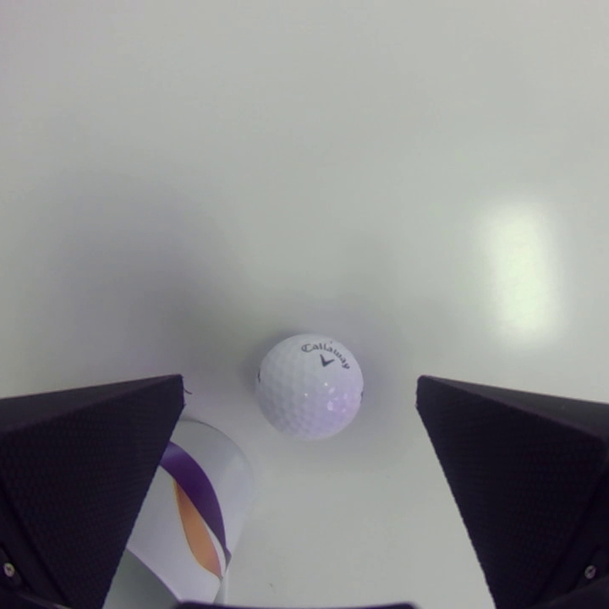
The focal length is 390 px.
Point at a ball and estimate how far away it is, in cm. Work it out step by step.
Location: (310, 386)
Edges: (256, 376), (362, 397)
Span in the image = sqrt((362 - 256)^2 + (397 - 376)^2) = 108 px
Actual span: about 4.1 cm
Depth = focal length * actual span / span in the image = 390 * 4.1 / 108 = 14.8 cm
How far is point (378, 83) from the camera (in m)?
0.161
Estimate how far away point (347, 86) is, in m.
0.164
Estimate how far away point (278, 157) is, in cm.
17.1
